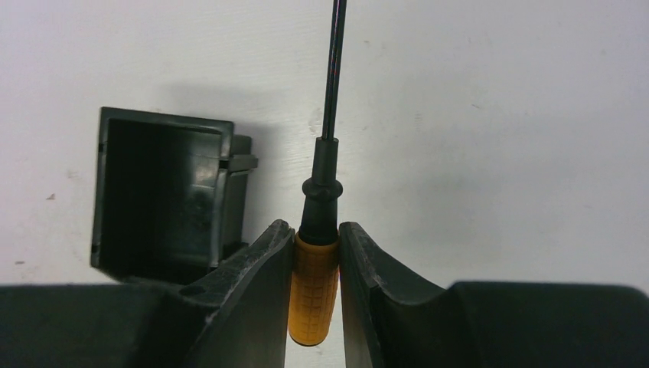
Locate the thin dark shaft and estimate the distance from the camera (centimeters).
(334, 69), 12 centimetres
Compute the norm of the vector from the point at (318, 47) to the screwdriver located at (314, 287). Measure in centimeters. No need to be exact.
26 centimetres
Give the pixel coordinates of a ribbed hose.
I can't see the ribbed hose here.
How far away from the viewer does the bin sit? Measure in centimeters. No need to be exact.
35 centimetres
